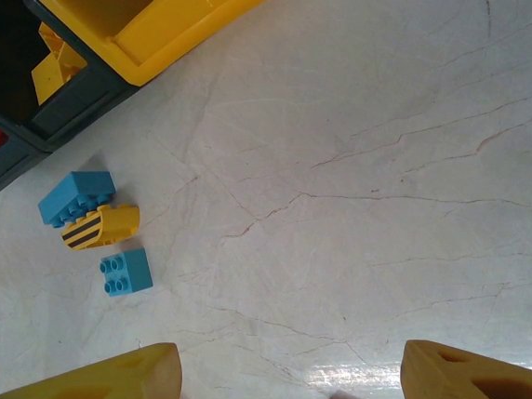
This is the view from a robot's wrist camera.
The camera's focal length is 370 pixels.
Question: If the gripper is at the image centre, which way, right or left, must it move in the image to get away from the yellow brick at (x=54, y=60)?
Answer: Right.

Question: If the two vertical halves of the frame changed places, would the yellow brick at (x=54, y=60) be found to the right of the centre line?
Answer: Yes.

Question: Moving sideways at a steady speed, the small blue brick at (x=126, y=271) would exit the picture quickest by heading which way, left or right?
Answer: Left.

